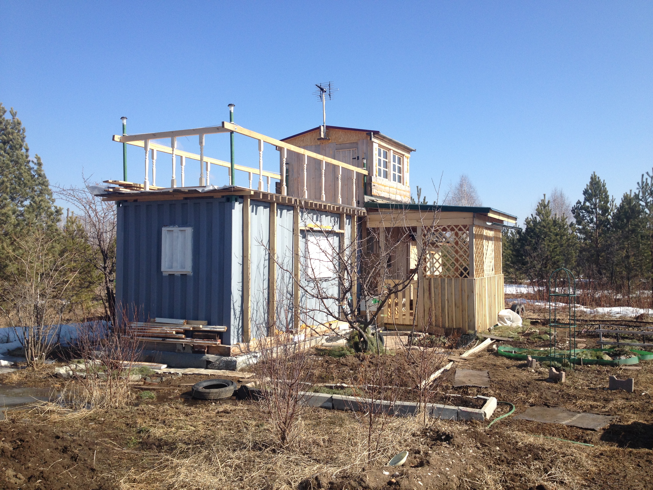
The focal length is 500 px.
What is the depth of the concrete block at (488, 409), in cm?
597.7
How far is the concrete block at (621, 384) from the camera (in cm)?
712.1
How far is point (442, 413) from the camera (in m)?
5.777
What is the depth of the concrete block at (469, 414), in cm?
568.0
